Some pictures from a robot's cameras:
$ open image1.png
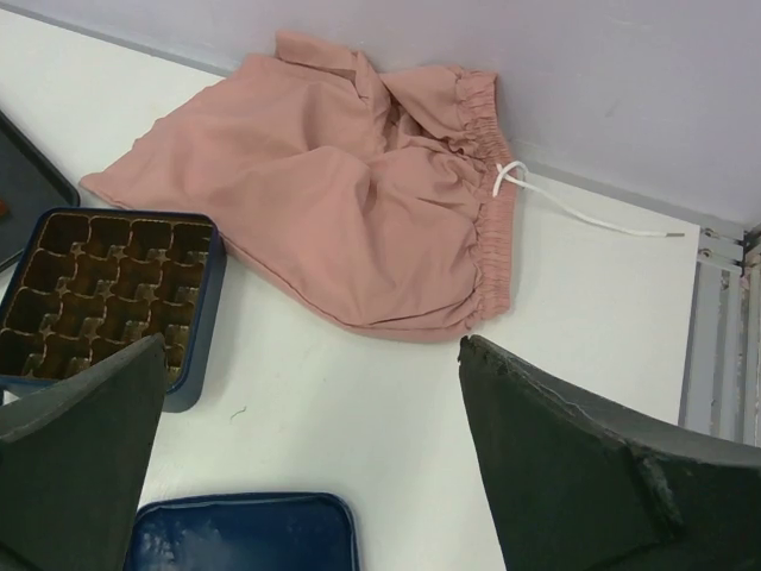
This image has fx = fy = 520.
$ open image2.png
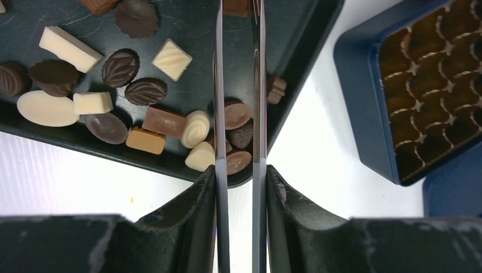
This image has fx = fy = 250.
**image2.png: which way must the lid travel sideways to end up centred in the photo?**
left

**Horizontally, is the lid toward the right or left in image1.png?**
left

